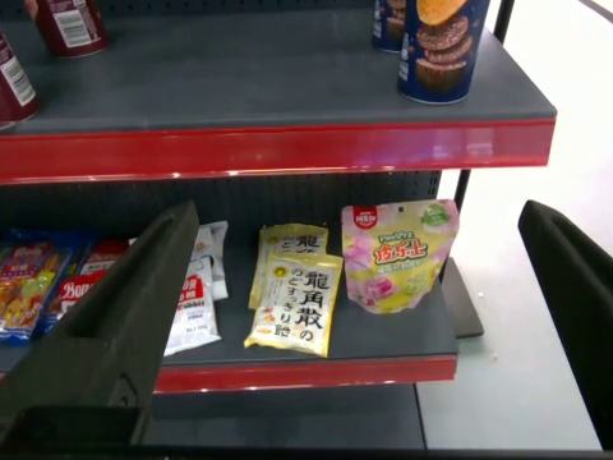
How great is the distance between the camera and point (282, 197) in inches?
32.72

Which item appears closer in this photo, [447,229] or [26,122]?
[26,122]

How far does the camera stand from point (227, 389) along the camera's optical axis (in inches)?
26.91

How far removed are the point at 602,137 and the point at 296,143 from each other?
7.636ft

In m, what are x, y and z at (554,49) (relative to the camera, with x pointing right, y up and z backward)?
(1.642, 1.196, -2.717)

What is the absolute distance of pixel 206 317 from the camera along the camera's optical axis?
27.51 inches

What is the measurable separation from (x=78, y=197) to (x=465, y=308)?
3.650ft

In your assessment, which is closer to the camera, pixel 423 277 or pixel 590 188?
pixel 423 277

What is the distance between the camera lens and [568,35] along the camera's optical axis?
286.2 cm

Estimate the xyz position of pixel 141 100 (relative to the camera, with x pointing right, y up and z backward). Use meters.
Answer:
(-0.150, 0.118, -0.391)

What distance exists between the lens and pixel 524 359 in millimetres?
1257

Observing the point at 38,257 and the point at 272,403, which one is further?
the point at 272,403

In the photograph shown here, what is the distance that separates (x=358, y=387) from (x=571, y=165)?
62.57 inches

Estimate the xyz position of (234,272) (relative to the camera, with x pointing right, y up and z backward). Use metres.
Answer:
(-0.134, -0.081, -0.799)

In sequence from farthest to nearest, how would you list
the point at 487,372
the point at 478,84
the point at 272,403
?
1. the point at 487,372
2. the point at 272,403
3. the point at 478,84

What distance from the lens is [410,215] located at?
2.018 feet

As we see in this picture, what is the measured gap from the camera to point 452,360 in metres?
0.668

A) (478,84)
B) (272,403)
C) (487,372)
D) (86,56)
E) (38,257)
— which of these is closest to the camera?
(478,84)

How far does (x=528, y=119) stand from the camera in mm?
353

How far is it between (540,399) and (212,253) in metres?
1.032

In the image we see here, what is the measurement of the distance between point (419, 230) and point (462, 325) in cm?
78.6

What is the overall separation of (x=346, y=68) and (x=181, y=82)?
0.164 m

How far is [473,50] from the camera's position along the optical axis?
1.116 feet
